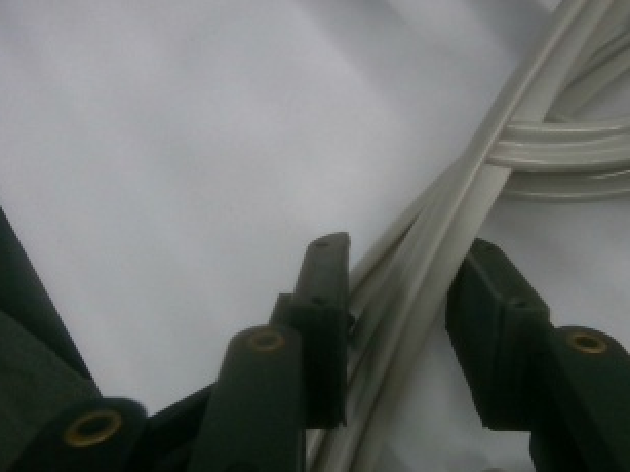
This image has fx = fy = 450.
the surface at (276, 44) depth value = 5.7 in
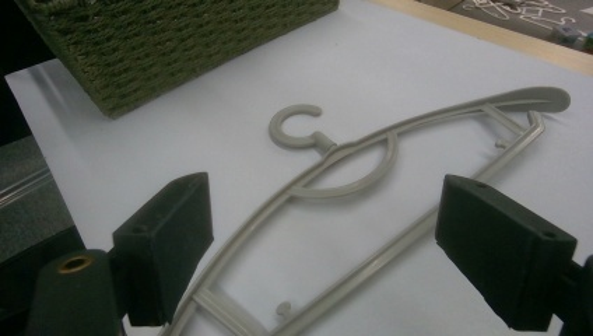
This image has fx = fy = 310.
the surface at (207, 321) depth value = 7.8 in
